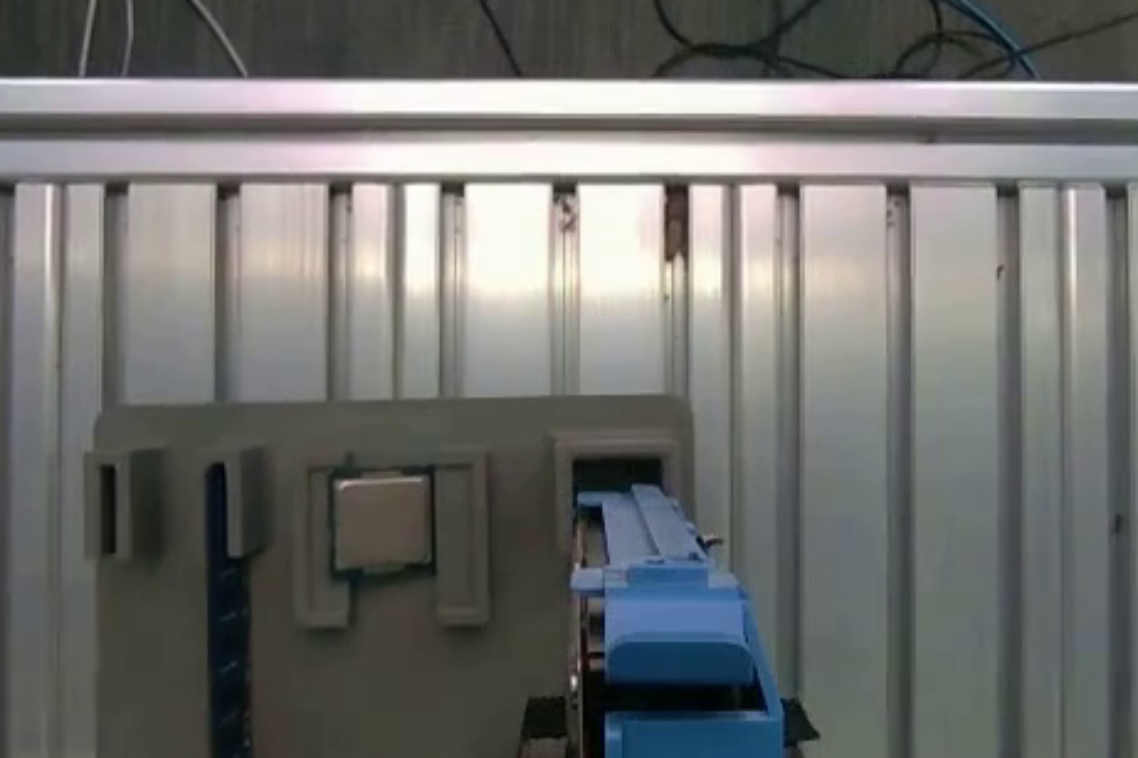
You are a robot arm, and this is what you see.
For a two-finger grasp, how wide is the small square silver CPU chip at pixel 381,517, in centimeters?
approximately 3.2cm
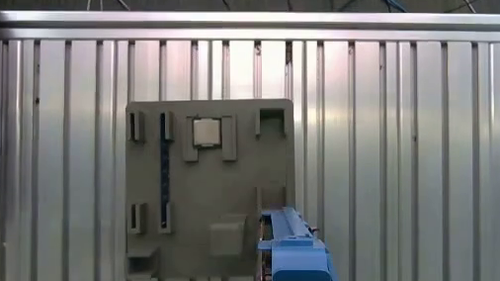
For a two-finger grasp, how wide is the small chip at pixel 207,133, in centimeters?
approximately 3.2cm
